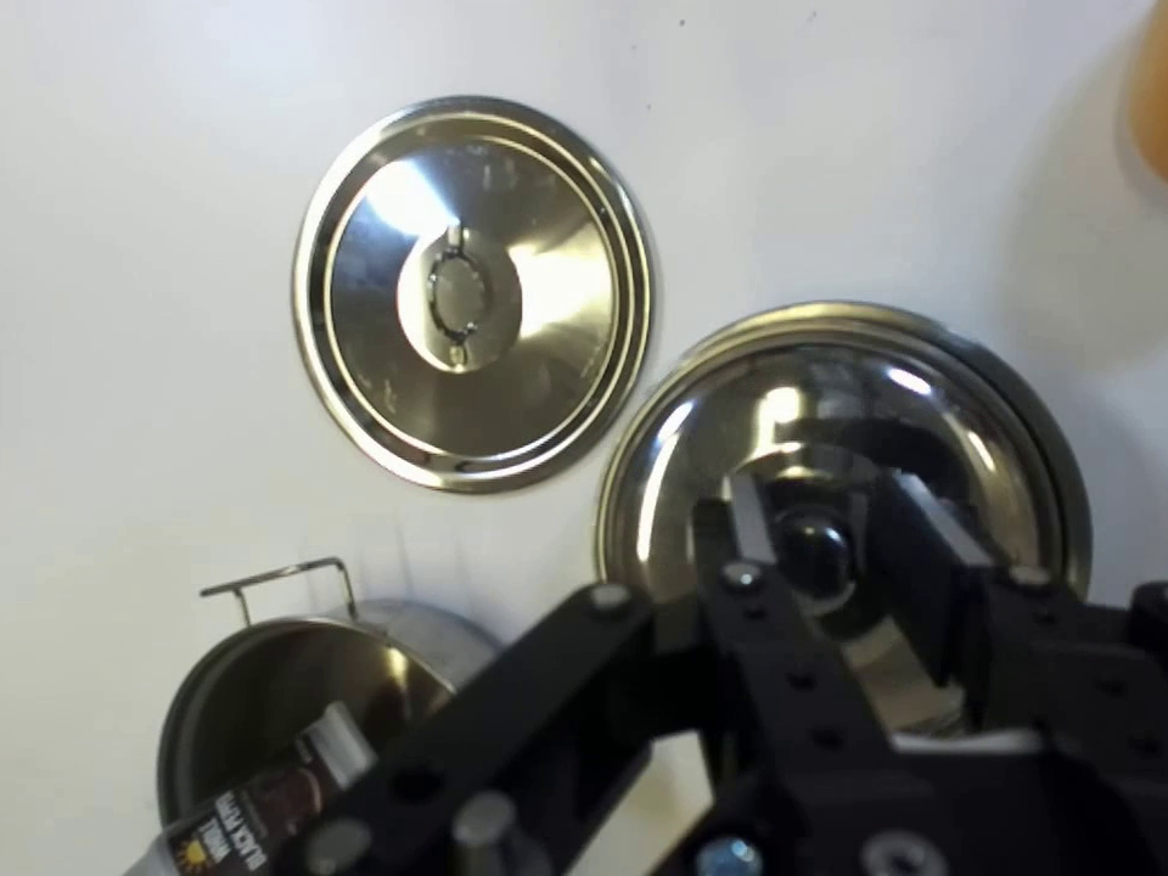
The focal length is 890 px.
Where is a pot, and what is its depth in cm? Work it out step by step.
Position in the image: (256, 681)
Edge pixels: (168, 712), (454, 614)
Size in pixels = √((454 − 168)² + (712 − 614)²) = 302 px
True size ≈ 7.4 cm
Depth = focal length × true size / size in pixels = 890 × 7.4 / 302 = 21.8 cm
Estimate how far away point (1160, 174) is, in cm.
16.7
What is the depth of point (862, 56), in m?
0.20
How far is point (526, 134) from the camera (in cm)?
22.1
